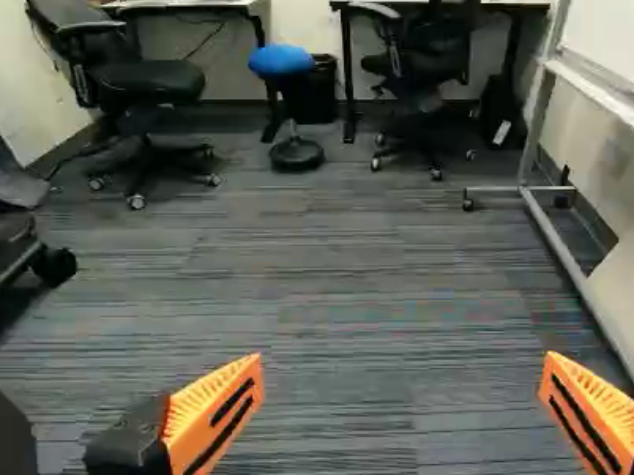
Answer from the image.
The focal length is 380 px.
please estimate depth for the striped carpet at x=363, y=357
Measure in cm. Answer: I'd say 116.4 centimetres.
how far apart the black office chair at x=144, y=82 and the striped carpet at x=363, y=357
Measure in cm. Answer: Looks like 152.9 centimetres.
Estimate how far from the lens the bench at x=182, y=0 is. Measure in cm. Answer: About 236.8 centimetres from the camera.
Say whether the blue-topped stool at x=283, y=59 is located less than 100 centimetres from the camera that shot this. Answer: no
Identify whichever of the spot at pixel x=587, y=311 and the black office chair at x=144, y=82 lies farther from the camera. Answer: It would be the black office chair at x=144, y=82.
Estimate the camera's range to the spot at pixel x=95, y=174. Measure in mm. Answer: Maybe 2373 millimetres.
